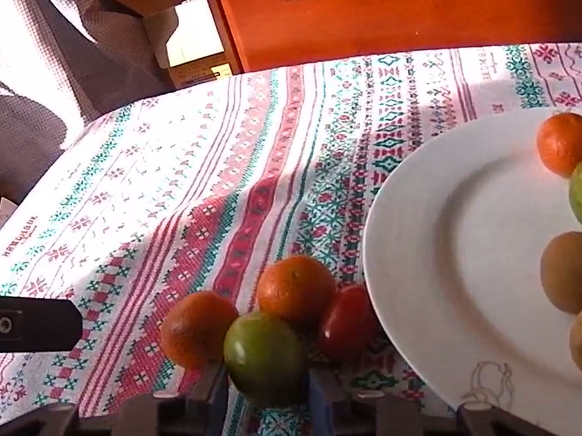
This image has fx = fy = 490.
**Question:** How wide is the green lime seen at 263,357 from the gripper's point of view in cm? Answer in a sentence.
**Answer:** My estimate is 2.4cm.

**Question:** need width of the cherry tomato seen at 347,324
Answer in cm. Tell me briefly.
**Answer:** Something like 2.0cm.

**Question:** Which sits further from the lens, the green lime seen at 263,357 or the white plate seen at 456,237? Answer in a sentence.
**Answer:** The white plate is deeper.

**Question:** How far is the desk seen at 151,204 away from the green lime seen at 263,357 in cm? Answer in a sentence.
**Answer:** That's roughly 18.6cm.

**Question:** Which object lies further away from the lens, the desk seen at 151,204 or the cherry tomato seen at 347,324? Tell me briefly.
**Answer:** The desk.

